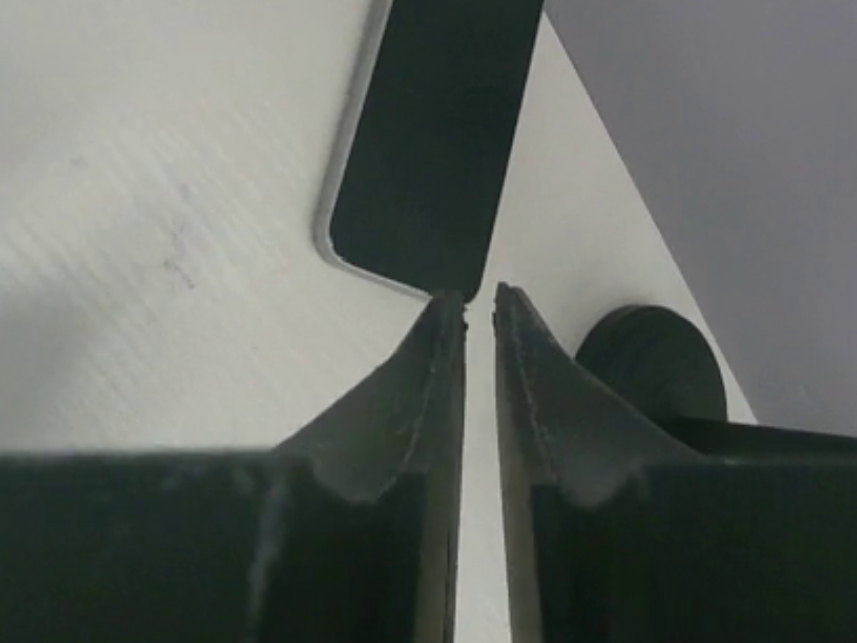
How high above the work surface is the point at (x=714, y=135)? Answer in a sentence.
It's 20 mm up.
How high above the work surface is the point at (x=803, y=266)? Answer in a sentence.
It's 37 mm up.
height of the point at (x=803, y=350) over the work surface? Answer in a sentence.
Its height is 18 mm.
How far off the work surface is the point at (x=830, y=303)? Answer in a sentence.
It's 43 mm up.
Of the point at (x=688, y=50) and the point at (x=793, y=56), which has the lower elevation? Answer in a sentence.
It's the point at (x=688, y=50).
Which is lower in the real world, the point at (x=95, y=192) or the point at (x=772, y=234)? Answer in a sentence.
It's the point at (x=95, y=192).
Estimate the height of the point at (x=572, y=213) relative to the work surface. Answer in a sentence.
It's 0 mm up.
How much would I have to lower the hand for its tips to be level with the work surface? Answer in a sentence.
I'd estimate 117 mm.
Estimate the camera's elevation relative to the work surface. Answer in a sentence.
It's 225 mm up.
